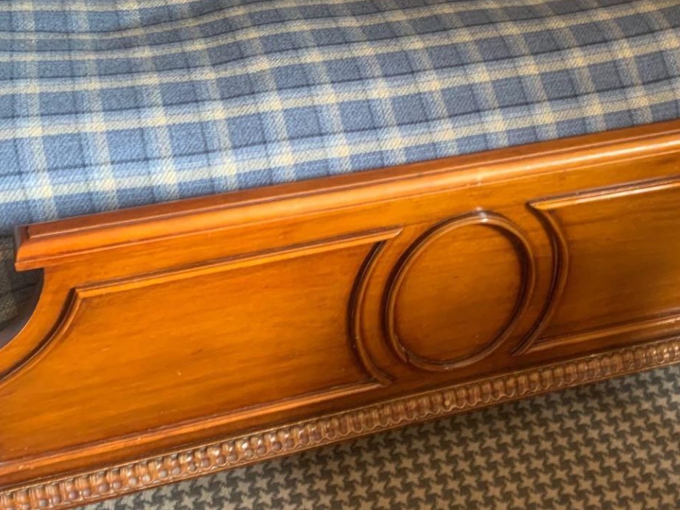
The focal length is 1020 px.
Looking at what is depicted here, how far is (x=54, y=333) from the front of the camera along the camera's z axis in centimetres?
133

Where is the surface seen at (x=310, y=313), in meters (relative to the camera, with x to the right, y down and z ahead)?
(-0.04, 0.08, 1.46)

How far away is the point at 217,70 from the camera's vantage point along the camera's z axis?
139 cm

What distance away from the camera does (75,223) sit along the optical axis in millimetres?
1241

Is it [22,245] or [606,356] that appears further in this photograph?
[606,356]

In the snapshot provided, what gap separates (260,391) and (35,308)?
38 cm

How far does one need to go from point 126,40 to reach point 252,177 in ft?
1.02

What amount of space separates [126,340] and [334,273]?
0.29 meters

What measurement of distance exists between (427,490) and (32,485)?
584 mm

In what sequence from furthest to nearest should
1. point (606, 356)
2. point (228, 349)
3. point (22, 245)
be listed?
point (606, 356)
point (228, 349)
point (22, 245)

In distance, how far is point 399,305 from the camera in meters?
1.49

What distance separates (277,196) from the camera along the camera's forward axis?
1290 mm

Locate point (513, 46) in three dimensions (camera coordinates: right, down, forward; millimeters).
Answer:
(252, -302, 1450)

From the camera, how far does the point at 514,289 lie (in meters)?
1.56

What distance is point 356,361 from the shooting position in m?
1.56

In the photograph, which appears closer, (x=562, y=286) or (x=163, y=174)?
(x=163, y=174)

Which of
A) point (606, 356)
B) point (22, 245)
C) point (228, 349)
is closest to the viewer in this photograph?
point (22, 245)

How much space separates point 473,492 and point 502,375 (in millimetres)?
190

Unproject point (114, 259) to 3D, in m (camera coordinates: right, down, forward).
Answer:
(-0.28, 0.00, 1.28)

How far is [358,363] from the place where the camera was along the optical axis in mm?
1557

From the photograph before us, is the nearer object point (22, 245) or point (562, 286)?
point (22, 245)

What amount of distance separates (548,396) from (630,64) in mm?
605

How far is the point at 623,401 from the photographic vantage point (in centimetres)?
175
